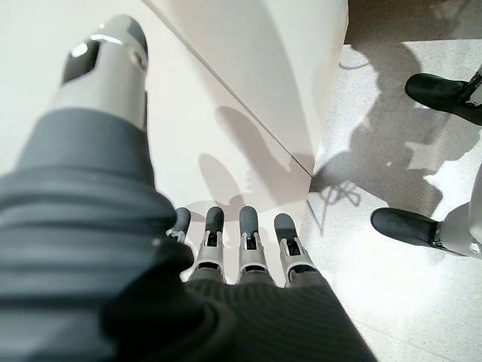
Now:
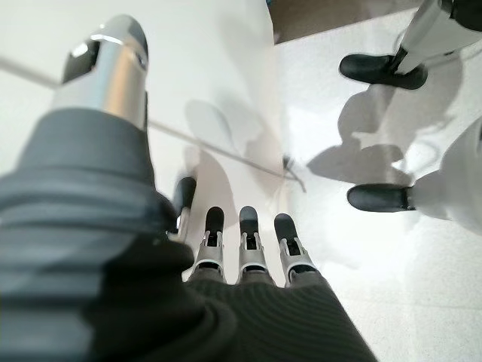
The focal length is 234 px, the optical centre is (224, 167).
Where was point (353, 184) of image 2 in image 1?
[382, 205]
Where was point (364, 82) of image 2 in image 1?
[429, 106]
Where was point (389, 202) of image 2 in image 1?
[415, 233]
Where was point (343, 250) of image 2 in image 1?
[349, 265]
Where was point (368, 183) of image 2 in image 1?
[398, 208]
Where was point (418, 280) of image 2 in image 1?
[419, 320]
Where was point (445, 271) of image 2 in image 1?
[451, 321]
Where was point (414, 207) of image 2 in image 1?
[440, 245]
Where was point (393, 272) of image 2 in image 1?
[395, 304]
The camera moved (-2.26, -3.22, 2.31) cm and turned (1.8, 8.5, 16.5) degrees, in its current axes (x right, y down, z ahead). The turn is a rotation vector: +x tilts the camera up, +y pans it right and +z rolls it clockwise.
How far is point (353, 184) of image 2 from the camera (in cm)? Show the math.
In image 1: (382, 205)
Lens distortion: too large to triangulate
Depth by eye ≈ 61.0 cm
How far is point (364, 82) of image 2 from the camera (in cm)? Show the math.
In image 1: (429, 106)
Lens distortion: too large to triangulate
Depth by eye ≈ 61.5 cm
